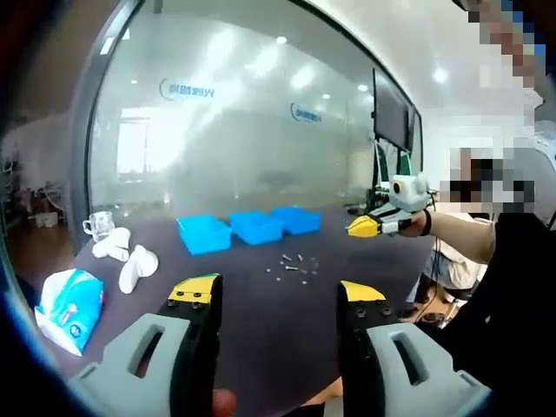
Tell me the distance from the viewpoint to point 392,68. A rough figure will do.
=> That's 161cm.
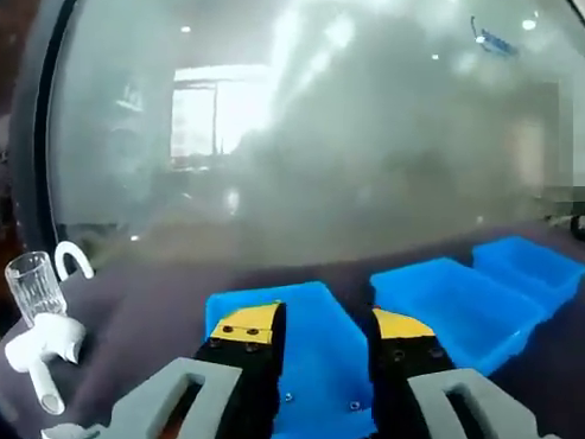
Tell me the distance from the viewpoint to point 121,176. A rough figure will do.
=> That's 35cm.
